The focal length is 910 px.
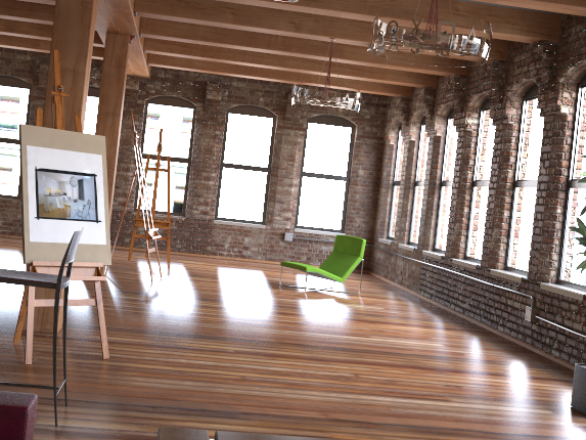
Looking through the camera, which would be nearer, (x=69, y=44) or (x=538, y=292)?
(x=69, y=44)

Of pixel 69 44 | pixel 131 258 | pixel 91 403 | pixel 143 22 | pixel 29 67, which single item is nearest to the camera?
pixel 91 403

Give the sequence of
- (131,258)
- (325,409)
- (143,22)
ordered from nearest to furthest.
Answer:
(325,409) < (143,22) < (131,258)

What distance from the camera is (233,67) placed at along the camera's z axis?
572 inches

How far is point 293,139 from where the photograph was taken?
1662 centimetres

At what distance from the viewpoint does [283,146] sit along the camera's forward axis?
16.6 meters

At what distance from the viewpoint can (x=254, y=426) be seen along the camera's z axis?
5011 millimetres

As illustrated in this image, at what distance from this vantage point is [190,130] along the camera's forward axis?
16564 mm

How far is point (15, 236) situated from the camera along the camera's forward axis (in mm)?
16048

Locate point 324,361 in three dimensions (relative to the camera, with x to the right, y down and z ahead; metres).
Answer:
(0.25, 1.12, 7.22)

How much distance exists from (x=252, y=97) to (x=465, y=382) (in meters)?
10.3

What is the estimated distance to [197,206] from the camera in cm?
1645

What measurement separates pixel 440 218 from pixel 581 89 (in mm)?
4558

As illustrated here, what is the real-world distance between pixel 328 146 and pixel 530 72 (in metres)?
7.36

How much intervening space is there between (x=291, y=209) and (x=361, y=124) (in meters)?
2.03

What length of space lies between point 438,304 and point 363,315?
2.25 meters

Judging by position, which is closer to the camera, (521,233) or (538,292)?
(538,292)

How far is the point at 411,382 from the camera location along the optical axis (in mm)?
6760

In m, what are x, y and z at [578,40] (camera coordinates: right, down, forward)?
(2.75, -1.73, 8.68)

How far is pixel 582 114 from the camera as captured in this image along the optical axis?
894cm

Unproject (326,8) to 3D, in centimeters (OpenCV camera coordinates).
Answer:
(33, -206, 879)

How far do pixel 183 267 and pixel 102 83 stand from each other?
3611 mm
